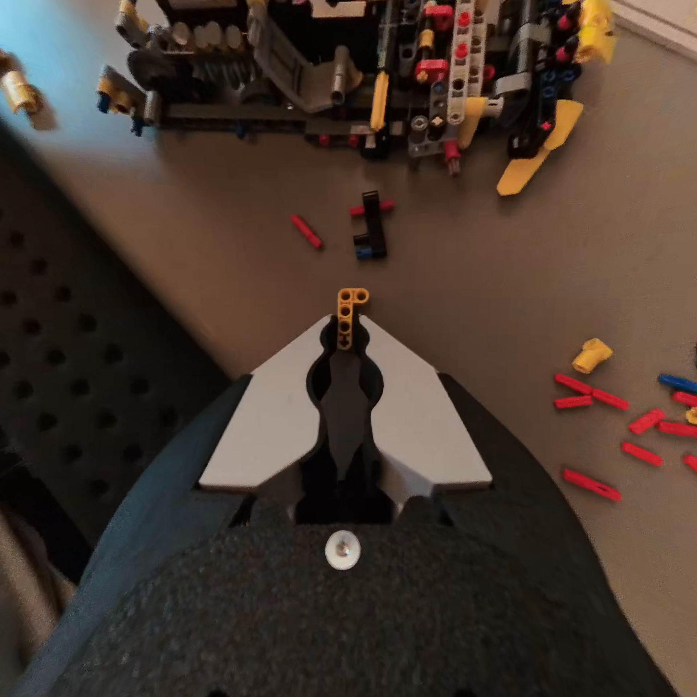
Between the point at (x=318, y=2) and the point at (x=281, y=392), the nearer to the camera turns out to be the point at (x=281, y=392).
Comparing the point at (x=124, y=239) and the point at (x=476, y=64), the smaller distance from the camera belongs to the point at (x=476, y=64).
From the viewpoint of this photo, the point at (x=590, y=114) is 152 mm away.
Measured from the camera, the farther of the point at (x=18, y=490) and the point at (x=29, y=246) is the point at (x=18, y=490).
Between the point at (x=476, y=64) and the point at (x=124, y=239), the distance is 209 mm.
